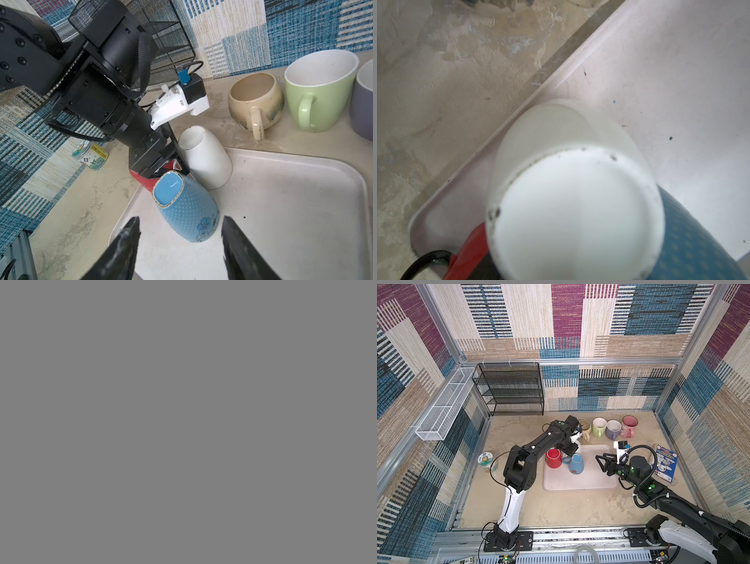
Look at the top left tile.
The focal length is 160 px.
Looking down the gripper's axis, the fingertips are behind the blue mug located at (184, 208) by 9.4 centimetres.
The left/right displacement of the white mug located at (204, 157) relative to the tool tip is 3.8 centimetres to the right.
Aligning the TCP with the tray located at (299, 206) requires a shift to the right.
